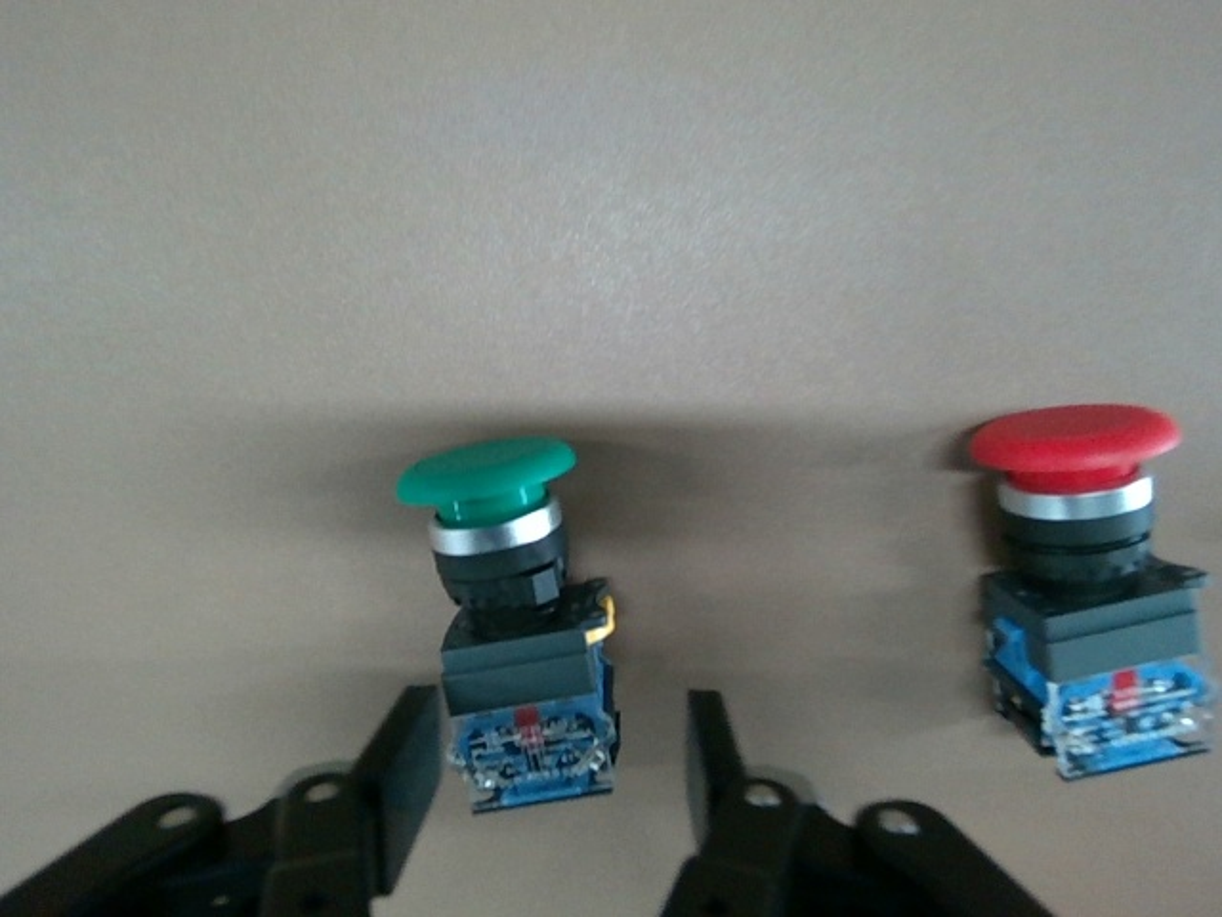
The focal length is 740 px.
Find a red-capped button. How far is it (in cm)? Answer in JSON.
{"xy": [1075, 447], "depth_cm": 15.3}
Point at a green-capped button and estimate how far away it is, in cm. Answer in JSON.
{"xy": [489, 482], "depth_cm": 15.4}
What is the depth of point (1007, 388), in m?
0.177
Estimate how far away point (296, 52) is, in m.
0.166
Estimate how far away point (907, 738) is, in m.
0.190
